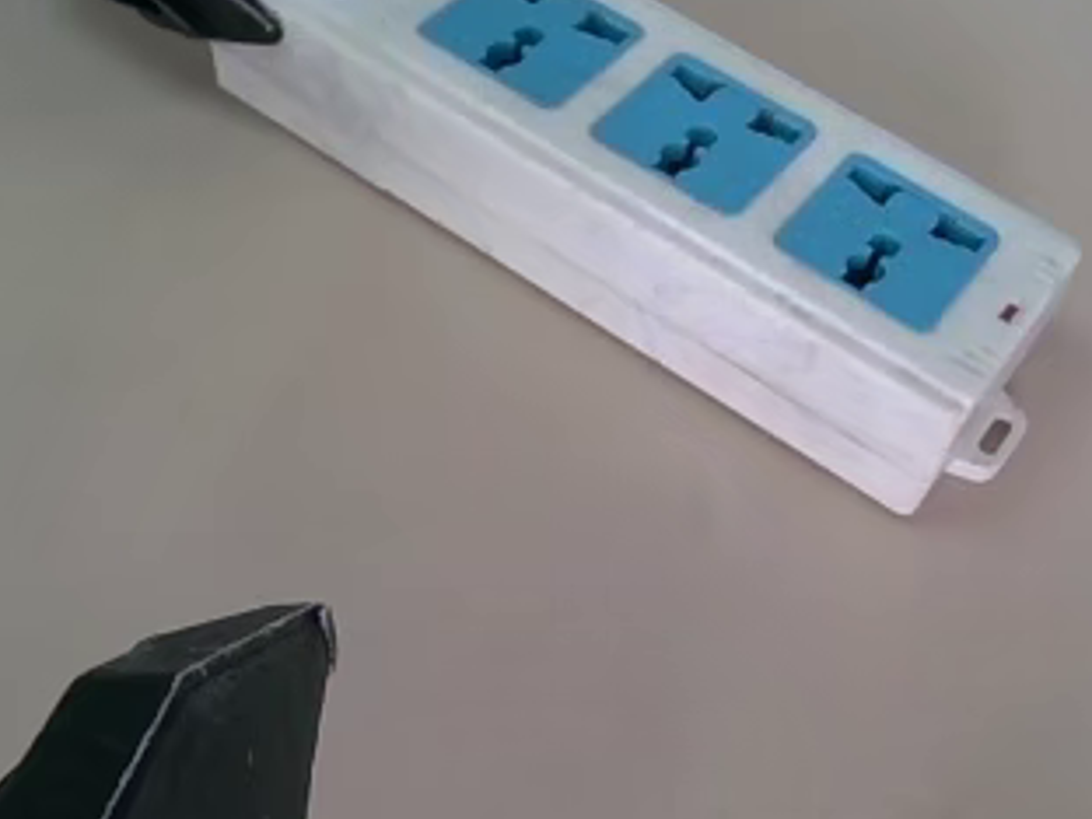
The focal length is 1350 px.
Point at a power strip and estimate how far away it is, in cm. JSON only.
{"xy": [813, 271], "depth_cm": 24.2}
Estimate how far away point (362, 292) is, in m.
0.265
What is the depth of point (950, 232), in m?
0.258
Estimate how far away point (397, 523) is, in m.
0.238
